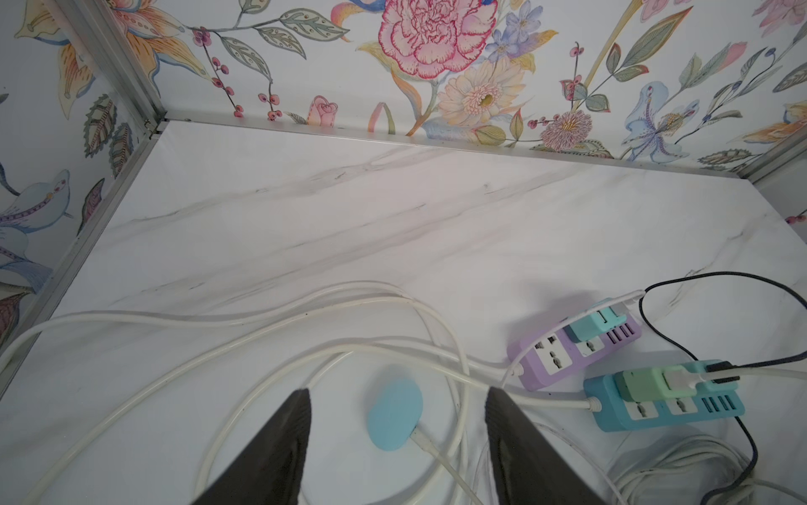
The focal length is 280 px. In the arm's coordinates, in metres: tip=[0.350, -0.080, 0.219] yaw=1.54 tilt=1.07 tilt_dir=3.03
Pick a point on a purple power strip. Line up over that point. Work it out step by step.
Purple power strip: at (564, 356)
Going straight down, the gripper lands at: (367, 432)
Error right in the image ≈ 0.205 m
Error up in the image ≈ 0.065 m
Image right, in the arm's axes = (cos(yaw), sin(yaw)) = (cos(1.54), sin(1.54)) = (0.031, 1.000)
Image up, in the arm's axes = (-sin(yaw), cos(yaw)) = (-1.000, 0.031)
Move = error right × image right + error up × image up = 0.205 × (0.031, 1.000) + 0.065 × (-1.000, 0.031) = (-0.059, 0.207) m
Target = tip + move = (0.350, -0.080) + (-0.059, 0.207) = (0.291, 0.127) m
Distance to move = √((-0.059)² + 0.207²) = 0.215 m
Already lined up (within 0.02 m)? 0.215 ≥ 0.02, so no
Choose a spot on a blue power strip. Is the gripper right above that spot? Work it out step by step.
Blue power strip: at (716, 404)
Going straight down, the gripper lands at: (367, 432)
Error right in the image ≈ 0.366 m
Error up in the image ≈ 0.026 m
Image right, in the arm's axes = (cos(yaw), sin(yaw)) = (cos(1.54), sin(1.54)) = (0.031, 1.000)
Image up, in the arm's axes = (-sin(yaw), cos(yaw)) = (-1.000, 0.031)
Move = error right × image right + error up × image up = 0.366 × (0.031, 1.000) + 0.026 × (-1.000, 0.031) = (-0.015, 0.367) m
Target = tip + move = (0.350, -0.080) + (-0.015, 0.367) = (0.335, 0.287) m
Distance to move = √((-0.015)² + 0.367²) = 0.367 m
Lined up (within 0.02 m)? 0.367 ≥ 0.02, so no
